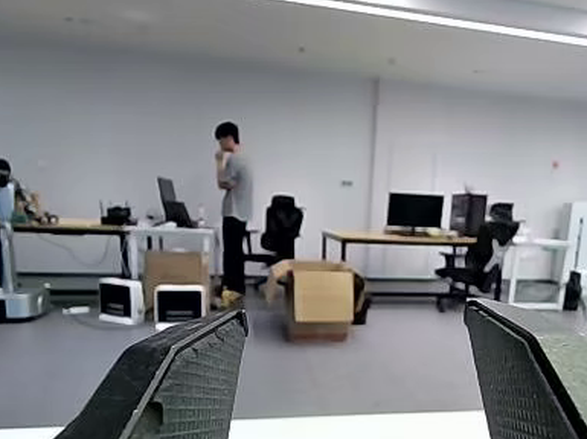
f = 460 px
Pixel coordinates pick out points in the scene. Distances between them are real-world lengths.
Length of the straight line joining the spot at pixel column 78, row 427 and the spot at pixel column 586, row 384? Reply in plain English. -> The actual distance between the spot at pixel column 78, row 427 and the spot at pixel column 586, row 384 is close to 67 millimetres.
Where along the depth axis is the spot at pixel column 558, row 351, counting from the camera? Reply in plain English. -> The camera is separated from the spot at pixel column 558, row 351 by 63 millimetres.
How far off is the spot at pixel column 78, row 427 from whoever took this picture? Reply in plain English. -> From where the picture was taken, the spot at pixel column 78, row 427 is about 57 millimetres away.
